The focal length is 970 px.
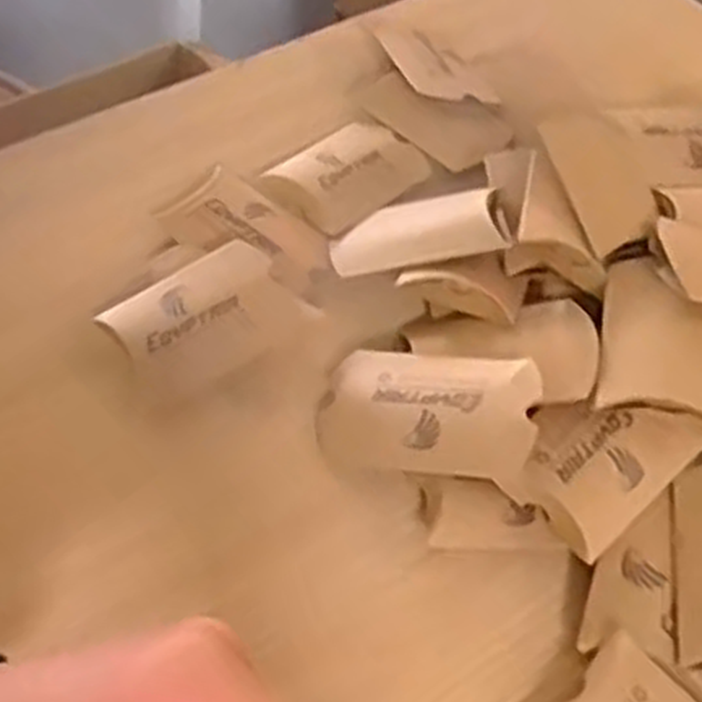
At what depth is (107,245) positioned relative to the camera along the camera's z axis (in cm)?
48.0

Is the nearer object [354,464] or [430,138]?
[354,464]

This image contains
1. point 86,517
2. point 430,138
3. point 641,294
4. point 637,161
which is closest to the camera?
point 86,517

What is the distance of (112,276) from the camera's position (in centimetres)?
47.0

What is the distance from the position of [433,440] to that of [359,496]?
0.131ft

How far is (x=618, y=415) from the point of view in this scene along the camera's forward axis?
1.412 feet

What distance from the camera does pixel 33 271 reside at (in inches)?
18.10

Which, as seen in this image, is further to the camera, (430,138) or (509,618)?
(430,138)

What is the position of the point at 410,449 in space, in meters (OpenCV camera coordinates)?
(0.025, 0.042, 0.425)

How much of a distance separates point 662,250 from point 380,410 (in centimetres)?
14.5

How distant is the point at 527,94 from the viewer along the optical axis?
583mm

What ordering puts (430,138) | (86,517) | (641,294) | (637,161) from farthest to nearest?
(430,138), (637,161), (641,294), (86,517)

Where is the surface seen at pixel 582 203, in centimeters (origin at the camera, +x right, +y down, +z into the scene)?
(10.7, -7.0, 47.4)

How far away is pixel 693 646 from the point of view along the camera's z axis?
1.296 ft

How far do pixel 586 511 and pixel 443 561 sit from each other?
61 mm

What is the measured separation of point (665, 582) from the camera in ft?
1.340

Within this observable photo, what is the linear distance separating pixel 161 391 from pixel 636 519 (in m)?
0.207

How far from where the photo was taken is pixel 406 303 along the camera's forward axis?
1.586 feet

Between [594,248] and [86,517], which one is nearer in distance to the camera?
[86,517]

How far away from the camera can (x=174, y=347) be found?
1.430 ft

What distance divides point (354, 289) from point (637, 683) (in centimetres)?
20.9

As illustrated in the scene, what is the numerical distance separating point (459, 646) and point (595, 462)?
9.5 centimetres

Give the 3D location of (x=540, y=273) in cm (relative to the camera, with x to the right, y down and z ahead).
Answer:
(9.1, -3.8, 48.9)
